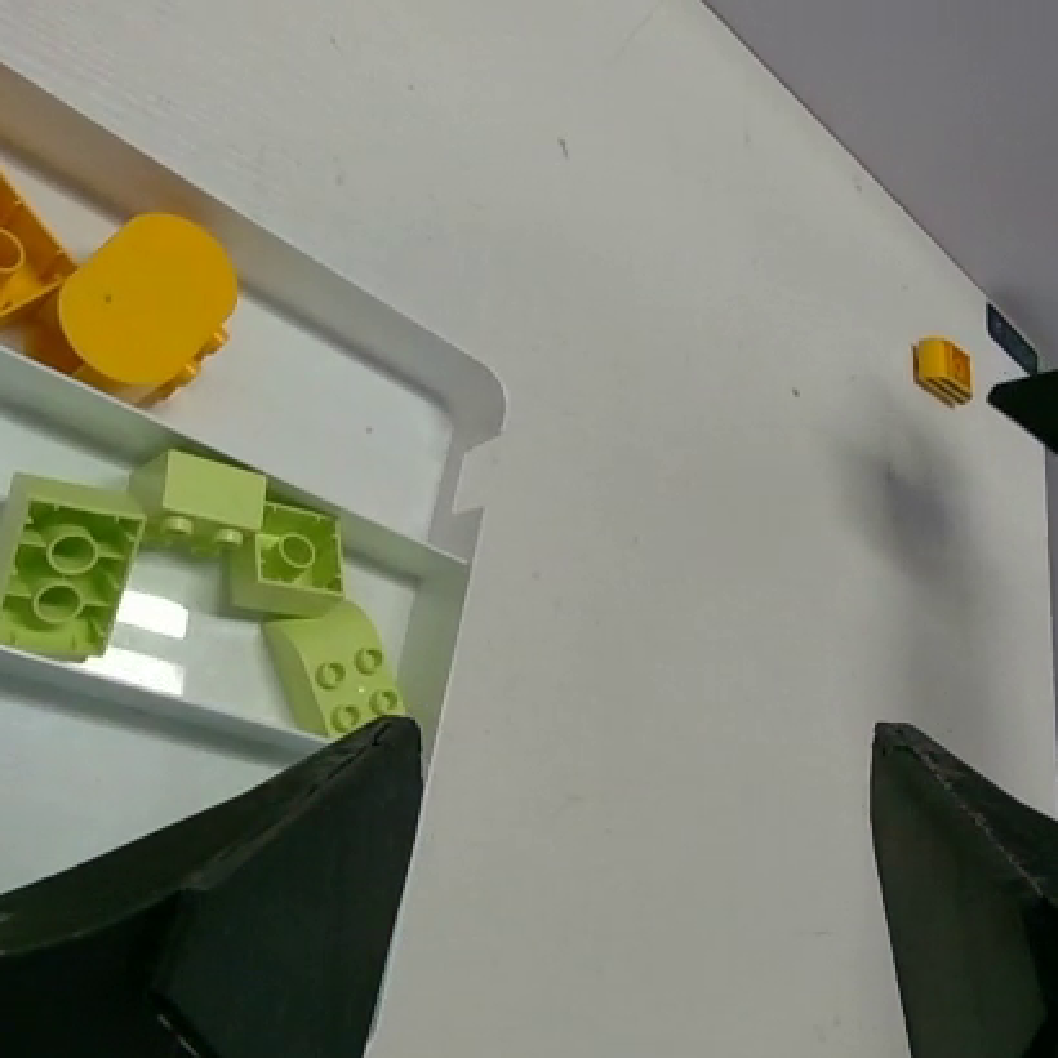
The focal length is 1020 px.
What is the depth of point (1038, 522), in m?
0.901
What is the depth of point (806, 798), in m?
0.585
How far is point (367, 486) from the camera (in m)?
0.394
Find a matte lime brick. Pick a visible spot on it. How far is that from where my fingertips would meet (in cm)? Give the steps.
Where the fingertips would meet: at (641, 743), depth ~ 14.9 cm
Matte lime brick: at (68, 540), depth ~ 29.5 cm
Ahead = object depth - fingertip depth = 29.5 - 14.9 = 14.6 cm
Right of the fingertips ~ -17.4 cm
Down from the fingertips ~ -4.3 cm
Distance = sqrt(ahead**2 + right**2 + down**2) = sqrt(14.6**2 + (-17.4)**2 + (-4.3)**2) = 23.1 cm
